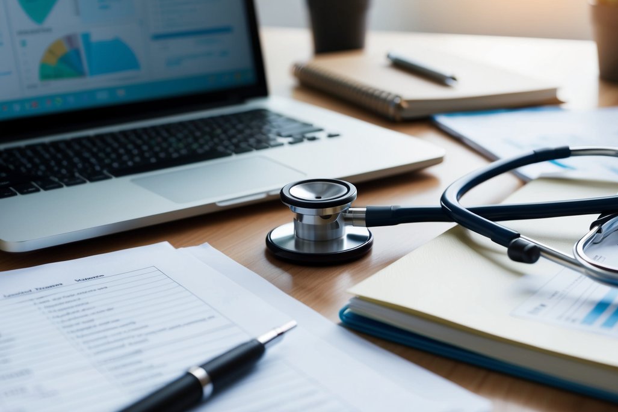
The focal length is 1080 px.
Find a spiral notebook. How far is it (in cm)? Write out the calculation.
Location: (417, 89)
Opposite edges: (294, 73), (555, 93)
Size in pixels = sqrt((555 - 294)^2 + (93 - 73)^2) = 262 px
Real size ≈ 20.3 cm
Distance from the camera = focal length * real size / size in pixels = 1080 * 20.3 / 262 = 83.7 cm
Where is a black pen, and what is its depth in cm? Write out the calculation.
Location: (422, 69)
Opposite edges: (387, 56), (455, 83)
Size in pixels = sqrt((455 - 387)^2 + (83 - 56)^2) = 73 px
Real size ≈ 5.9 cm
Distance from the camera = focal length * real size / size in pixels = 1080 * 5.9 / 73 = 87.3 cm
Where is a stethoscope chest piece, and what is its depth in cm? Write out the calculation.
Location: (319, 224)
Opposite edges: (268, 232), (369, 230)
Size in pixels = sqrt((369 - 268)^2 + (232 - 230)^2) = 101 px
Real size ≈ 5.3 cm
Distance from the camera = focal length * real size / size in pixels = 1080 * 5.3 / 101 = 56.7 cm
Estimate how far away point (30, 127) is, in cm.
71.6
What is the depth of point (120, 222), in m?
0.582
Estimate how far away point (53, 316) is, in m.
0.508
